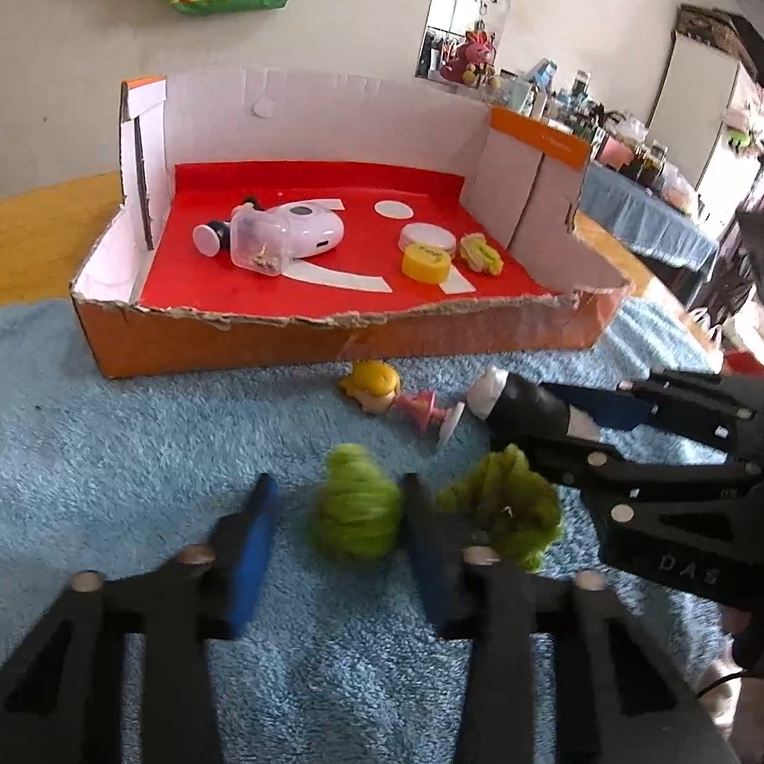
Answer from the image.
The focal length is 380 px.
1. the move from the yellow disc at (425, 264) to the blonde doll at (392, 397) in camera left/right, up/down, forward/back? Use cm.
3.0cm to the left / 7.6cm down / 6.4cm back
2. If you use the yellow disc as a reference, is the blue towel at (25, 453) on the left or the right in the photo?
left
3. Going by the picture alone, is the yellow disc up or down from the blue towel at (25, 453)? One word.
up
4. Is the yellow disc thinner than 6cm in width? Write 1 for yes and 0 for no.
1
5. Toward the yellow disc: does the blue towel at (25, 453) go closer to the camera or farther from the camera?
farther
